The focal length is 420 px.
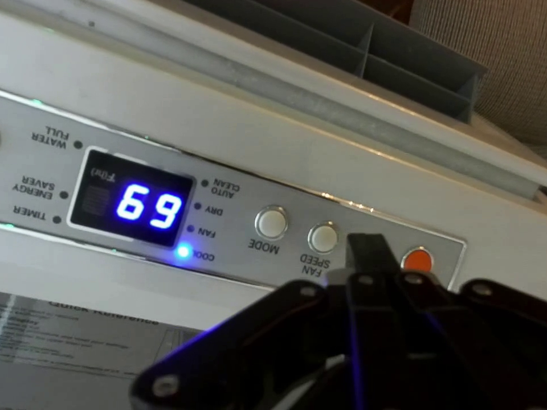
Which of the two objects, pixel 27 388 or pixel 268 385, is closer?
pixel 268 385

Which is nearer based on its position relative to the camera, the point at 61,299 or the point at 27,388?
the point at 61,299

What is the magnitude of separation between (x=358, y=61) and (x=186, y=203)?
13.3 cm

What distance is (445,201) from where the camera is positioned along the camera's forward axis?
201 millimetres

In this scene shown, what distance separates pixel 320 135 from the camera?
0.179 meters

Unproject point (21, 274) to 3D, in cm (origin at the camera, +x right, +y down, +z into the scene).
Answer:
(-9.8, 2.7, 16.9)

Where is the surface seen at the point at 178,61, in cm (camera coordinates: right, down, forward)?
(-3.9, -5.9, 17.4)

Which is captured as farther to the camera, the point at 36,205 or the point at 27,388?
the point at 27,388

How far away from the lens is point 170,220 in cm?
17.6

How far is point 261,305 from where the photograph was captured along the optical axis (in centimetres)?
11.4

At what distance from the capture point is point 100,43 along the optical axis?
160 mm

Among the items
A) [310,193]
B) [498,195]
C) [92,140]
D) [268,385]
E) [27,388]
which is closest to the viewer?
[268,385]

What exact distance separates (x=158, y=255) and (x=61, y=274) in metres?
0.038

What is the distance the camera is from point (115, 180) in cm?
16.8

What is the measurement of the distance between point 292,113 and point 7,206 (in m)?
0.117

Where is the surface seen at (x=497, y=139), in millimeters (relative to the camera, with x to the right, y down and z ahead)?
(127, -37, 232)

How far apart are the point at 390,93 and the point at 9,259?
0.184m

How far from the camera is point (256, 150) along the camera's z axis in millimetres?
176

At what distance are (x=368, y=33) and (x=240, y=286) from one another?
0.530ft

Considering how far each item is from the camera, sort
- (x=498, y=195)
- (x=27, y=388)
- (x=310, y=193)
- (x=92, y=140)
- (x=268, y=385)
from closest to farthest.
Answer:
1. (x=268, y=385)
2. (x=92, y=140)
3. (x=310, y=193)
4. (x=498, y=195)
5. (x=27, y=388)

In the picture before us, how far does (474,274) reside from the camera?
215 mm

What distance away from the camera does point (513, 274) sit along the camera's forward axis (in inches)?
8.70

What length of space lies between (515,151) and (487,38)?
360mm
